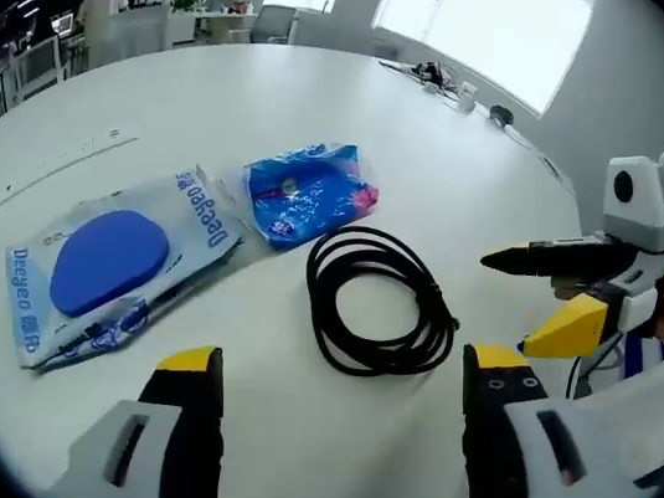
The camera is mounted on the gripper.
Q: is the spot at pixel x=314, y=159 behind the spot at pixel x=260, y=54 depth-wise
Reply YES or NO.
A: NO
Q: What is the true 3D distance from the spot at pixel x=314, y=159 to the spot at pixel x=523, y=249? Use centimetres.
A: 20.9 centimeters
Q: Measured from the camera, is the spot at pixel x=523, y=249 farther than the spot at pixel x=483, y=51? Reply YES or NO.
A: NO
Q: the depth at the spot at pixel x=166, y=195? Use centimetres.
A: 17.8 centimeters
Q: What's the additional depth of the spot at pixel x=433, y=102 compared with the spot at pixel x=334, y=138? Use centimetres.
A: 35.9 centimeters
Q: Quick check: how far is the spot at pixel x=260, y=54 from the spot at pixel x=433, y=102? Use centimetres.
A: 56.6 centimeters
